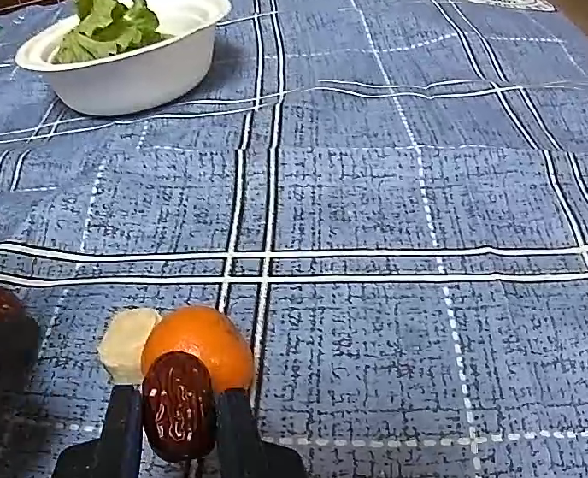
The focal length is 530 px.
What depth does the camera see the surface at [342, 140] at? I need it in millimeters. The depth is 274 millimeters.
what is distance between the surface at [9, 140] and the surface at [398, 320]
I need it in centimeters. ~28.5 centimeters
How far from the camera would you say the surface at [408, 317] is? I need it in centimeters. Close to 19.1 centimeters.
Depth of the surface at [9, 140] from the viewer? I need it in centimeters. Looks like 32.2 centimeters.
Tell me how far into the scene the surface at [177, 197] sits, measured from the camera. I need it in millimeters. About 247 millimeters.
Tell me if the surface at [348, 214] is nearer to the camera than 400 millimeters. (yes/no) Yes.
